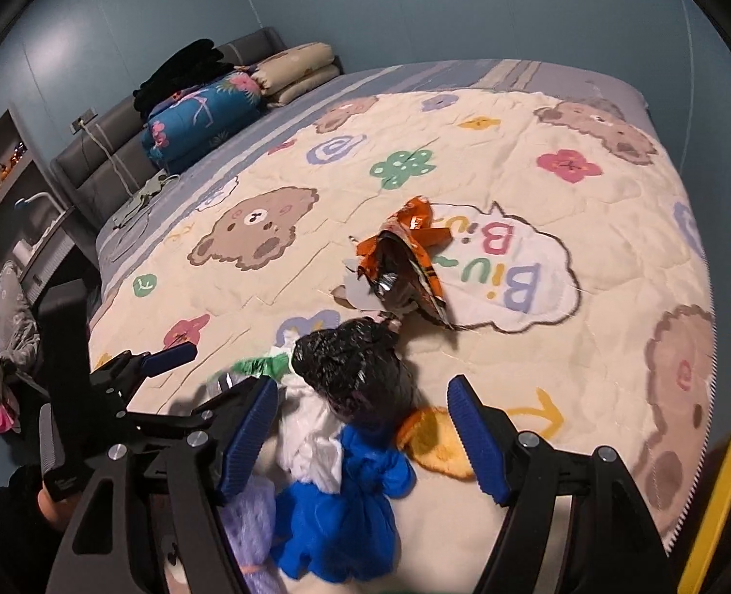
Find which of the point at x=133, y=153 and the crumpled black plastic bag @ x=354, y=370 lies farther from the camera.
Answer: the point at x=133, y=153
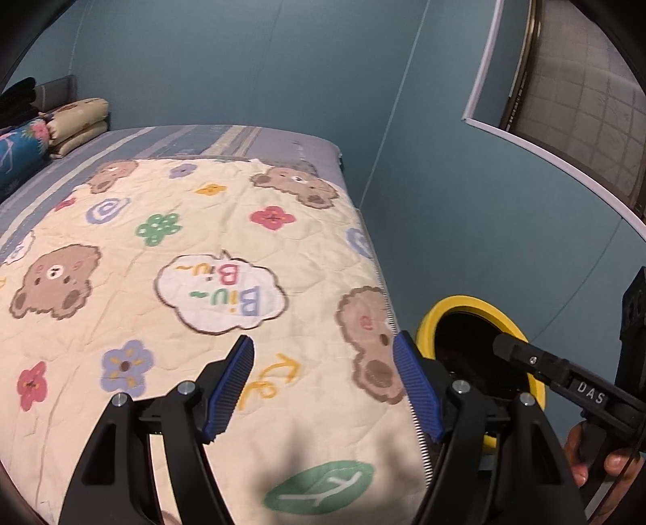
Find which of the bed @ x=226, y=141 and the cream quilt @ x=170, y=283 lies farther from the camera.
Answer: the bed
